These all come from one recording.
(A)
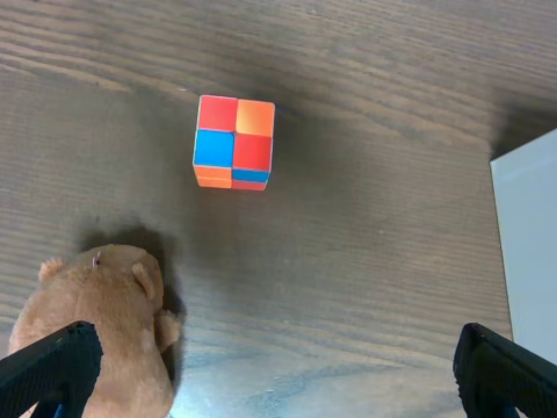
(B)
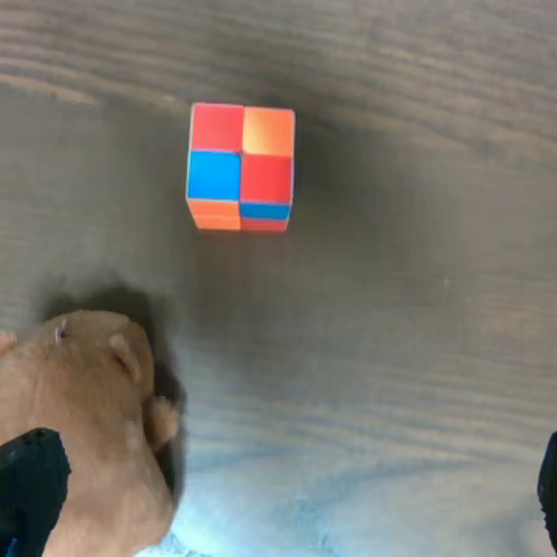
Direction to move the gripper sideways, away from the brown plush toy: right.
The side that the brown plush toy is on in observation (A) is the left.
